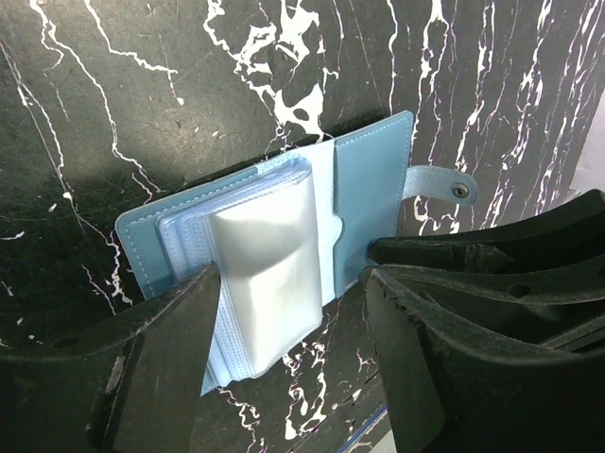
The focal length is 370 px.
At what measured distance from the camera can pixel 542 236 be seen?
186 millimetres

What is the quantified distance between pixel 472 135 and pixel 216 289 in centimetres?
22.7

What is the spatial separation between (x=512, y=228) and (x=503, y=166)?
0.17 m

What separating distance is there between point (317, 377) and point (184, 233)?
17.1 cm

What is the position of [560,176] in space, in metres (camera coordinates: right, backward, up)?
(0.349, -0.484, 0.069)

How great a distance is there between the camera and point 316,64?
15.8 centimetres

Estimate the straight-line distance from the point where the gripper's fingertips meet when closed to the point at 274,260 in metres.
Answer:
0.01

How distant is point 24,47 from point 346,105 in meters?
0.13

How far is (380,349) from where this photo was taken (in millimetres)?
129

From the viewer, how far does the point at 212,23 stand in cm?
12.4

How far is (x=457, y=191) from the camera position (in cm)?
21.4

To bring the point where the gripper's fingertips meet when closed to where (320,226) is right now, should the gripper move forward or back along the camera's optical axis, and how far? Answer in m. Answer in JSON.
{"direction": "forward", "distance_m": 0.043}

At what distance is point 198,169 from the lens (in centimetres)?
14.1

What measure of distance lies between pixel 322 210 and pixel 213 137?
0.233 feet

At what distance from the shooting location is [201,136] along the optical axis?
136mm

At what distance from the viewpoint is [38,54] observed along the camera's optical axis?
0.10 m

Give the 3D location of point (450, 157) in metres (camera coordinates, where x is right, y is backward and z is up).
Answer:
(0.111, -0.266, 0.052)

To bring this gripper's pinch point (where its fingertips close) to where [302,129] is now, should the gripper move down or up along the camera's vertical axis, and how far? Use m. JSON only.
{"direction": "up", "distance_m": 0.063}

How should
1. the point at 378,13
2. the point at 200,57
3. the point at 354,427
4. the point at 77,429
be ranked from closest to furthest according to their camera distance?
the point at 77,429 → the point at 200,57 → the point at 378,13 → the point at 354,427

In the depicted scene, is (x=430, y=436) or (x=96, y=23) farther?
(x=96, y=23)

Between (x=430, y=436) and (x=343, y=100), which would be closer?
(x=430, y=436)

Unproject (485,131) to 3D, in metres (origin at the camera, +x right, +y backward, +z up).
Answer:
(0.148, -0.288, 0.076)

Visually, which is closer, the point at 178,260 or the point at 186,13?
the point at 186,13

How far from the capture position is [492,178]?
0.33 m

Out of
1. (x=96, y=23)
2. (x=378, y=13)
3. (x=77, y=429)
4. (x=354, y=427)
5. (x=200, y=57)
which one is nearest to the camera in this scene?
(x=77, y=429)

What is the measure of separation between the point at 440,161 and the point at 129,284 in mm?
215

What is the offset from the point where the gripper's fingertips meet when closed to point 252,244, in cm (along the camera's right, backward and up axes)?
(-1.5, 0.0, 1.3)
